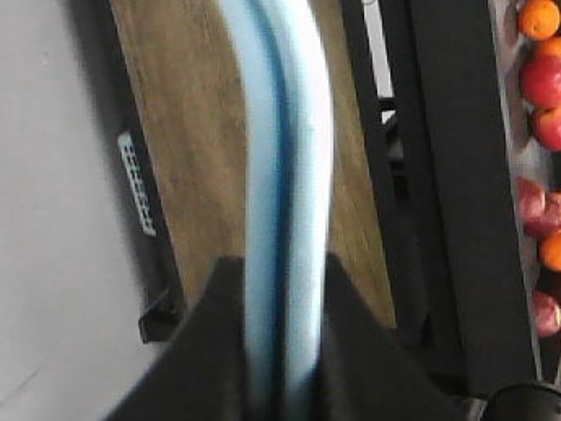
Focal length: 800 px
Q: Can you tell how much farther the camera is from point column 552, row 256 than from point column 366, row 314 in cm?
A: Approx. 140.9 cm.
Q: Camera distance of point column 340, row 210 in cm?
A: Approx. 104.1 cm.
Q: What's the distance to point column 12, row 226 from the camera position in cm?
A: Approx. 109.1 cm.
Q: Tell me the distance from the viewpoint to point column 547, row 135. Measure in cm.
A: Approx. 148.0 cm.
